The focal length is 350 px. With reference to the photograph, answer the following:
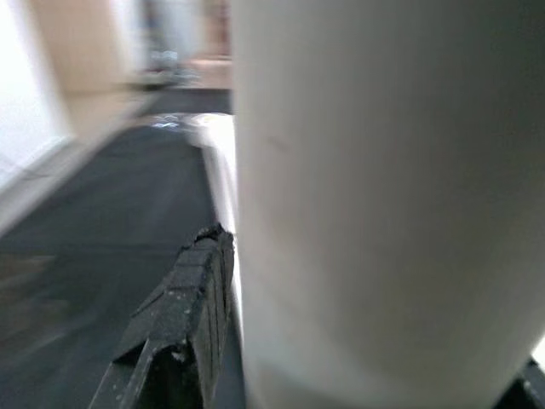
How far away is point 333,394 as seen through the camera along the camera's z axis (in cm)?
6.7

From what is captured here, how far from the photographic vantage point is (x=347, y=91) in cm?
4.8

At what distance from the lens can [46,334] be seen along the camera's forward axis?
26.2cm

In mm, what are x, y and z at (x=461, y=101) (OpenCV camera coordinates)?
(24, -13, 44)

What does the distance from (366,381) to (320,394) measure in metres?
0.011

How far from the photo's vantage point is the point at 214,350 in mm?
73

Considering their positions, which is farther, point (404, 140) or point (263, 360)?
point (263, 360)

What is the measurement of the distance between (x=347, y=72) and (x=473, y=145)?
0.064 ft

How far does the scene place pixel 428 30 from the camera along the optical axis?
0.043 m

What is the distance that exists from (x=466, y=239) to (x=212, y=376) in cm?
5.5

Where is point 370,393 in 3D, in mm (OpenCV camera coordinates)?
(18, 36, 65)

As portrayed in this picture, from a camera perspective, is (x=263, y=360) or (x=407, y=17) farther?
(x=263, y=360)

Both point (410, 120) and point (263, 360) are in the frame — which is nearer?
point (410, 120)

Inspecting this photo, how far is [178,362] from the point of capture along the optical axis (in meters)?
0.061

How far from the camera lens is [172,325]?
0.210 feet

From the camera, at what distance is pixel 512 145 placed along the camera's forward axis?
0.046 meters

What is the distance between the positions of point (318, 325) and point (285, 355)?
1.2cm

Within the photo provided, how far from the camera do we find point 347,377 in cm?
6.4

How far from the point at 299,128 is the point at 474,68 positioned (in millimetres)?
24

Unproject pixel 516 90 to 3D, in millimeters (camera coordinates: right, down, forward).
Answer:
(31, -14, 44)
